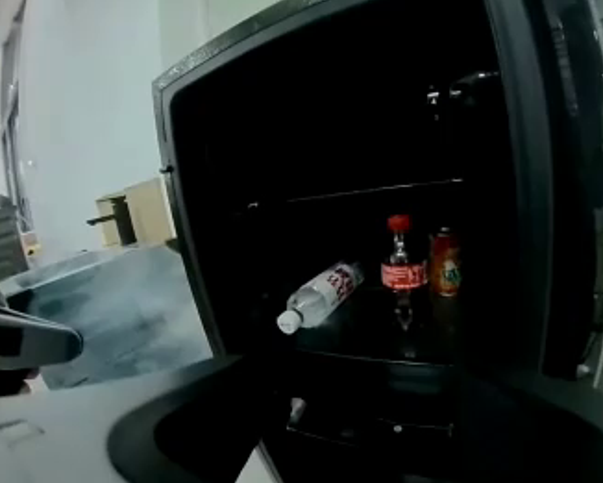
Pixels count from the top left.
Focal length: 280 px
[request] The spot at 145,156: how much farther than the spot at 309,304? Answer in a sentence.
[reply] I'd say 52.4 cm.
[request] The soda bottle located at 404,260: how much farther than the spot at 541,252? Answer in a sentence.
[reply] I'd say 23.7 cm.
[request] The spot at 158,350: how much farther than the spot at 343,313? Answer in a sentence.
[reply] I'd say 34.2 cm.
